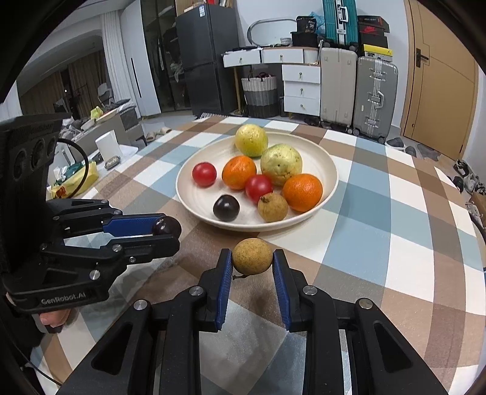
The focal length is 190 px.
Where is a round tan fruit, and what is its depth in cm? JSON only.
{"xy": [251, 253], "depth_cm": 11.0}
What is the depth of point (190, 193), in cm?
21.8
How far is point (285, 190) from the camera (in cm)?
18.0
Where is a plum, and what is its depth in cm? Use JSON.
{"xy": [167, 226], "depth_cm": 13.6}
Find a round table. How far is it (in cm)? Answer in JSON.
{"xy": [395, 212], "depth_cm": 17.7}
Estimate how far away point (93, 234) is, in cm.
19.9
